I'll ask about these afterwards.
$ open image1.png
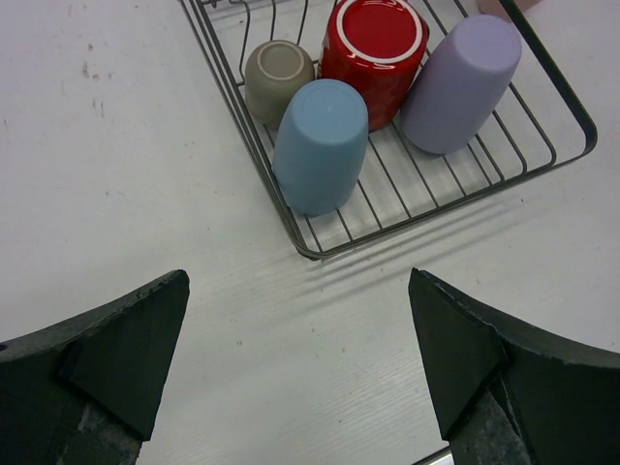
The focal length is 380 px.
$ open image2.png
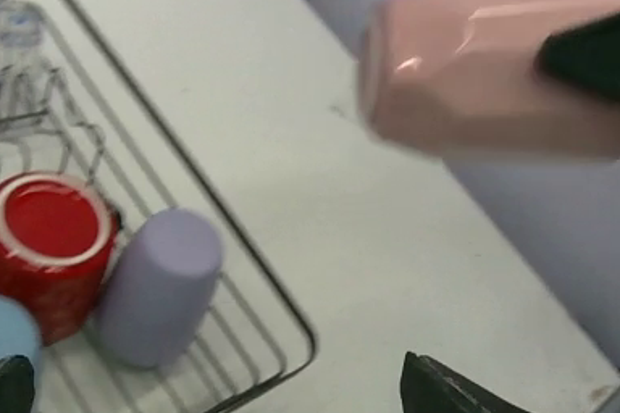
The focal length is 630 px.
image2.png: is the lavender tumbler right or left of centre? Left
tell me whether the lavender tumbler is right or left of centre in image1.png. Right
